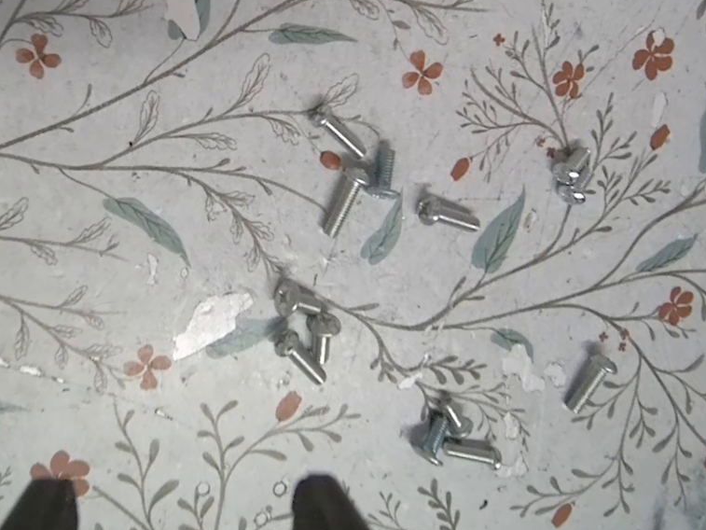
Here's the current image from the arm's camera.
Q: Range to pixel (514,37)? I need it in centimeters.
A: 22.6 cm
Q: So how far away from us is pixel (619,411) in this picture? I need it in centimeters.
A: 29.3 cm
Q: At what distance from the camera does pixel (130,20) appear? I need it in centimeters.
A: 17.3 cm
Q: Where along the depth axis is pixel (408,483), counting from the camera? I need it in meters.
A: 0.262 m
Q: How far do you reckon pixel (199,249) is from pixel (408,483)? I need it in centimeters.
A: 12.0 cm
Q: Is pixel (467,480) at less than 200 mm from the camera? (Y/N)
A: N
